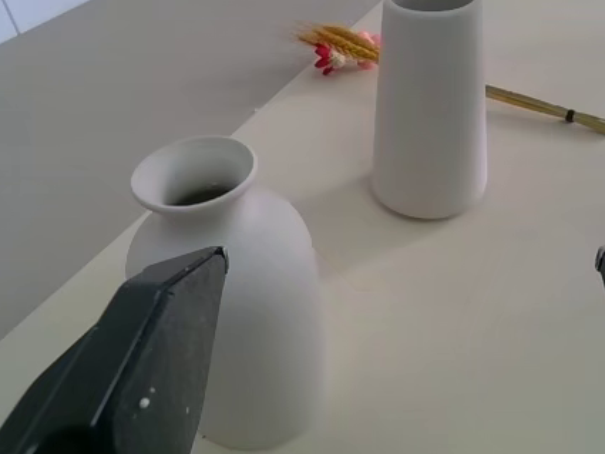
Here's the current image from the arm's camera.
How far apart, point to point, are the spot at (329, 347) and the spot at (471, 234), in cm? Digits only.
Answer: 12.5
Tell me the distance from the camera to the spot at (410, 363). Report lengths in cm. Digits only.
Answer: 29.2
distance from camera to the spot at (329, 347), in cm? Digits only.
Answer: 30.8
